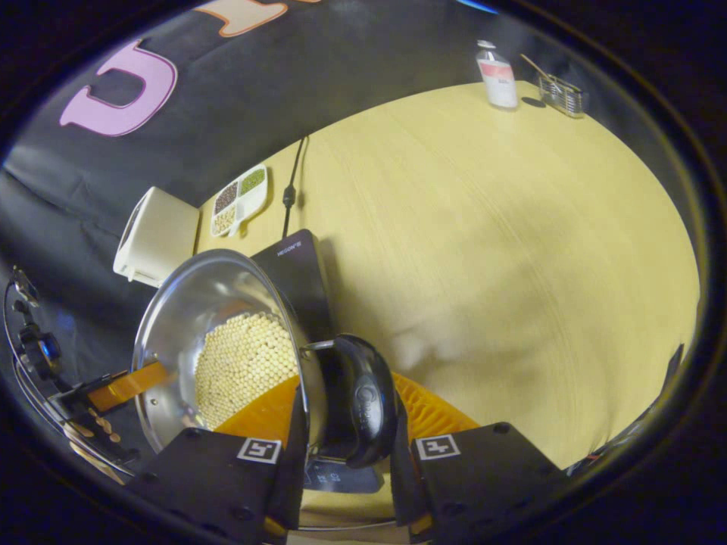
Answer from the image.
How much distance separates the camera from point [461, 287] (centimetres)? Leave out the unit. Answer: 23.3
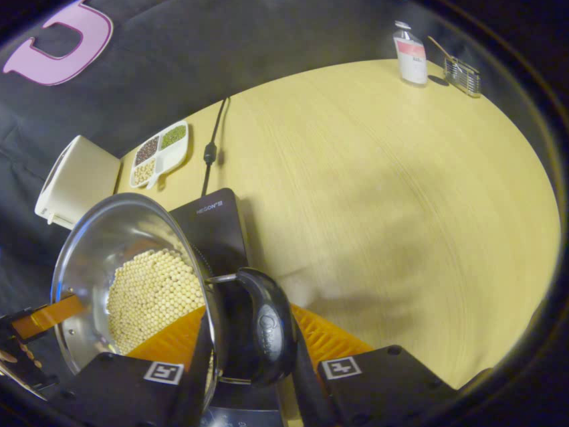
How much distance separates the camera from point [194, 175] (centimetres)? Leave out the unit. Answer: 32.6
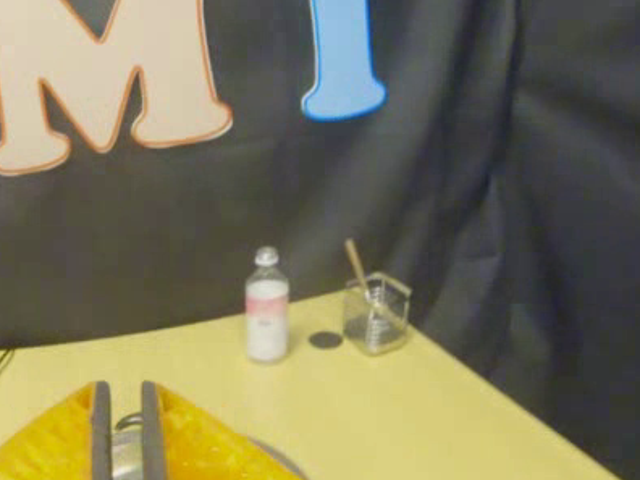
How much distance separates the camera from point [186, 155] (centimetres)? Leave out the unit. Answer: 71.7
